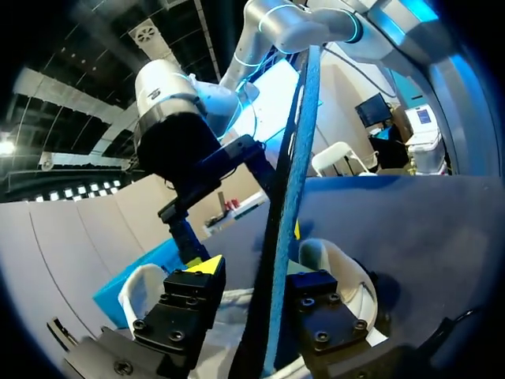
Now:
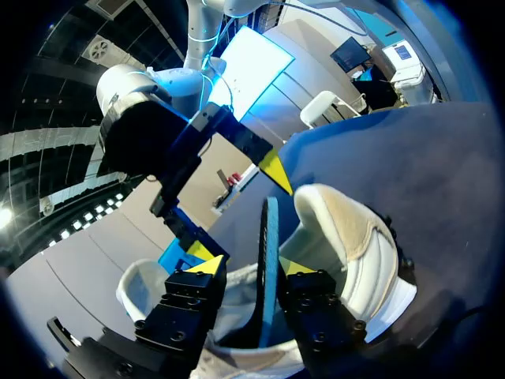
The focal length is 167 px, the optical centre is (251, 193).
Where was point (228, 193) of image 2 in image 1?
[223, 216]
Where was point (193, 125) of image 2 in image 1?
[226, 151]
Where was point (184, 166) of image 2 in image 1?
[203, 185]
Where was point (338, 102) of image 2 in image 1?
[351, 155]
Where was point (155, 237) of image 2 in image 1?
[140, 236]
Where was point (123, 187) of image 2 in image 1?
[123, 176]
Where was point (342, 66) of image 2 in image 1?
[363, 120]
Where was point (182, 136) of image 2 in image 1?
[212, 157]
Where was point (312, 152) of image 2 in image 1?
[317, 200]
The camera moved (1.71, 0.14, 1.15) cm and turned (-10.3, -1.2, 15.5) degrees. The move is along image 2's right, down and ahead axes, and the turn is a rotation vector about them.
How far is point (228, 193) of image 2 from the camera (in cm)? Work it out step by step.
Match in image 1: (223, 216)
Lens distortion: small
Corrected for the turn = (223, 216) rotated by (10.3, 1.2, -15.5) degrees = (230, 192)
Disparity in x = 230 - 228 = 2 px, too small to triangulate
Estimated depth ~ 175.7 cm
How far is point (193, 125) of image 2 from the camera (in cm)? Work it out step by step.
Match in image 1: (226, 151)
Lens distortion: too large to triangulate
Estimated depth ~ 13.7 cm
